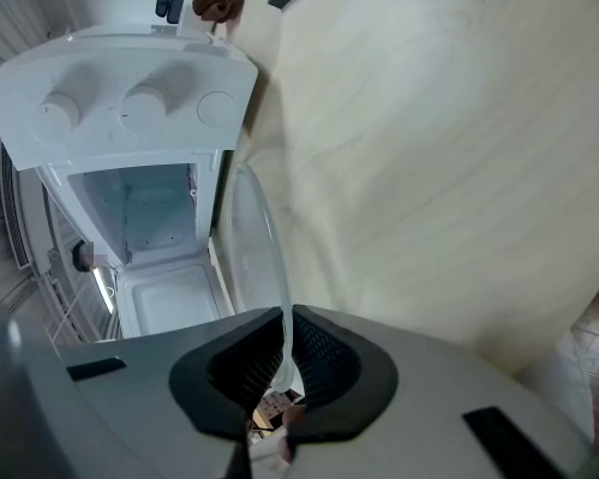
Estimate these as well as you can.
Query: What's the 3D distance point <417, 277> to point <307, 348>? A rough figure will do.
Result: Roughly 3 in.
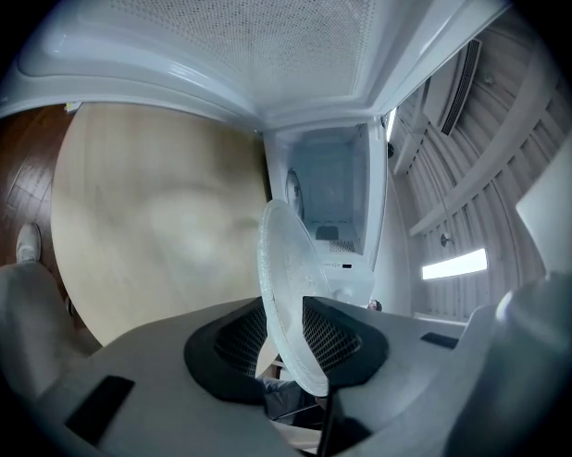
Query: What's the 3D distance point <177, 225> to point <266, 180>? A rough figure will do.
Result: Roughly 9 in.
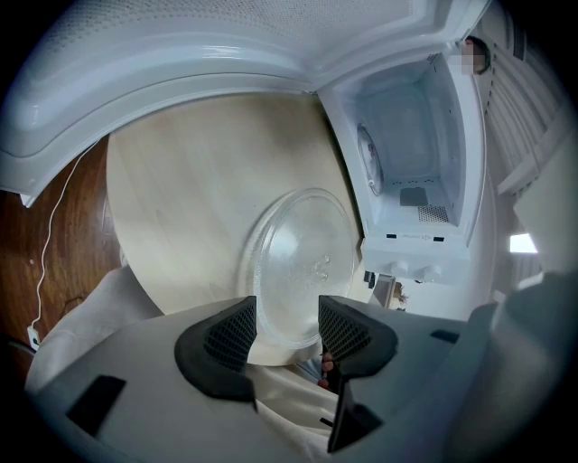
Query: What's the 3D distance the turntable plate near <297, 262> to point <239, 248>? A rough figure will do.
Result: Roughly 3 in.
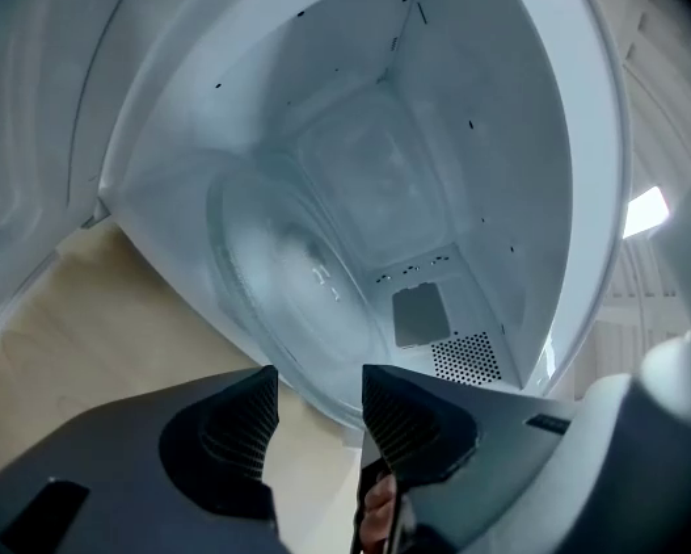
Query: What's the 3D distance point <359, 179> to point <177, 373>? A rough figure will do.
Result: Roughly 13 in.
